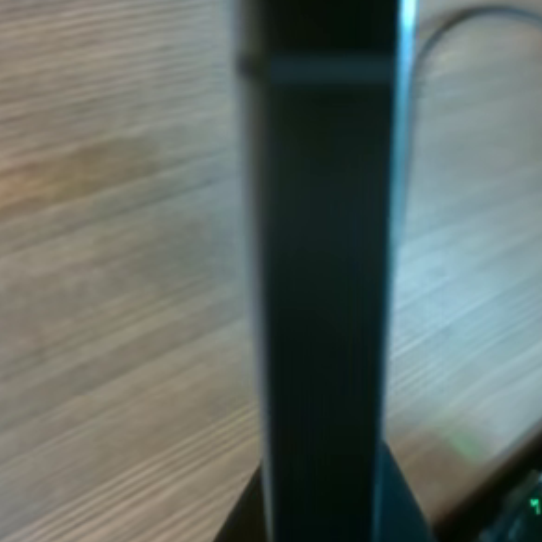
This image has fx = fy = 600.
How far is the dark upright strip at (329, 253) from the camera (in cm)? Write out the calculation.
Real size ~ 1.1 cm
Edges: (254, 250), (389, 256)
Size in the image = sqrt((389 - 254)**2 + (256 - 250)**2) = 135 px
Depth = focal length * real size / size in the image = 600 * 1.1 / 135 = 4.9 cm
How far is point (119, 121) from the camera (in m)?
0.197
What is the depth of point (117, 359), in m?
0.229
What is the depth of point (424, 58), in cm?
27.2
